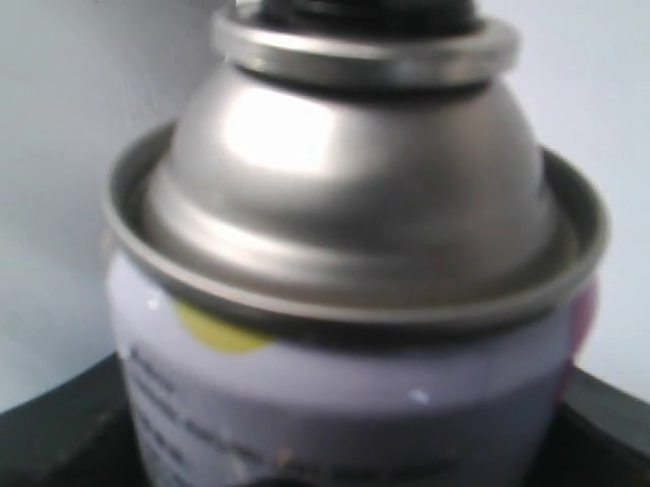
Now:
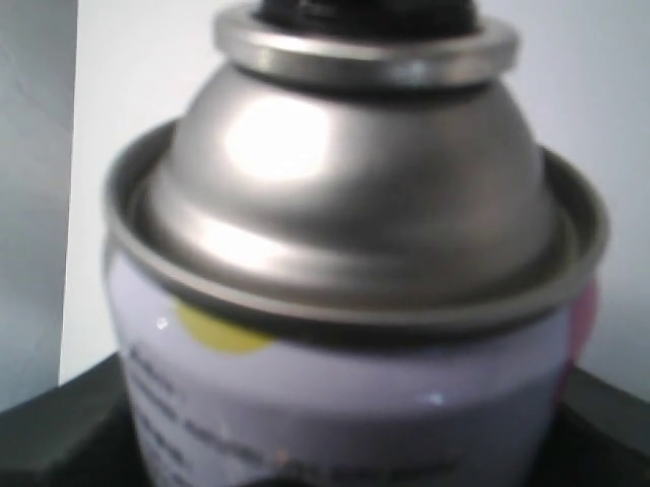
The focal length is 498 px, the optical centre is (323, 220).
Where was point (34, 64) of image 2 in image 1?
[169, 88]
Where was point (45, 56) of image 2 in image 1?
[179, 82]
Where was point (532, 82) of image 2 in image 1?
out of view
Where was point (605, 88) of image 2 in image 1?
out of view
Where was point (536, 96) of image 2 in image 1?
out of view
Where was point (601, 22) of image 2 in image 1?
out of view
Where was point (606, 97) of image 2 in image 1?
out of view
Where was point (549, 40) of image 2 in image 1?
out of view
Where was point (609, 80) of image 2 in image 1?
out of view
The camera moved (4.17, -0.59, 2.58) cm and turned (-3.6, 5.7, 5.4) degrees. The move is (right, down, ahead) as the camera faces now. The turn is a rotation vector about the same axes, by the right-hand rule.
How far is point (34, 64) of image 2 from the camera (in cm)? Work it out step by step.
Match in image 1: (169, 88)
Lens distortion: small
With the camera's turn undone = (169, 88) rotated by (3.6, -5.7, -5.4) degrees = (95, 67)
Disparity in x = 95 - 34 = 61 px
Pixels from centre = 95 - 323 = -228 px
Depth = (focal length × move right - pixels from centre × move ahead) / disparity = (498 × 4.17 - (-228) × 2.58) / 61 = (2076.66 - (-588.24)) / 61 = 2664.9 / 61 = 43.7 cm
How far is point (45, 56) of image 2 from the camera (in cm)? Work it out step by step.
Match in image 1: (179, 82)
Lens distortion: small
With the camera's turn undone = (179, 82) rotated by (3.6, -5.7, -5.4) degrees = (105, 59)
Disparity in x = 105 - 45 = 60 px
Pixels from centre = 105 - 323 = -218 px
Depth = (focal length × move right - pixels from centre × move ahead) / disparity = (498 × 4.17 - (-218) × 2.58) / 60 = (2076.66 - (-562.44)) / 60 = 2639.1 / 60 = 44.0 cm
